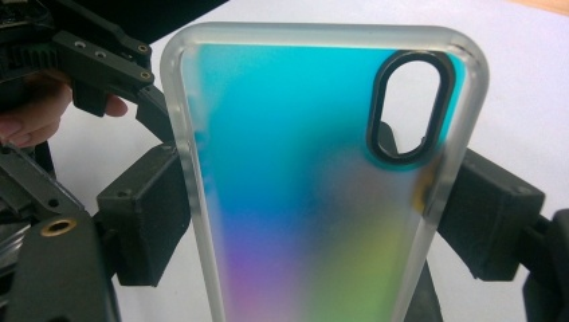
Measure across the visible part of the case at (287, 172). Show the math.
True span ≈ 7.8 cm
Opposite edges: (185, 172), (456, 172)
Apparent span = 456 - 185 = 271 px
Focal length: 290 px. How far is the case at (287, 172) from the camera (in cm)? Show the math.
Distance from the camera = focal length * true span / apparent span = 290 * 7.8 / 271 = 8.3 cm
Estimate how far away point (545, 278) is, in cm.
6.6
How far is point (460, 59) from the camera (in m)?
0.067
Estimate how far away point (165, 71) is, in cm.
7.2
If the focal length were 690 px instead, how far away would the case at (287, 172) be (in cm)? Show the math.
Distance from the camera = focal length * true span / apparent span = 690 * 7.8 / 271 = 19.9 cm
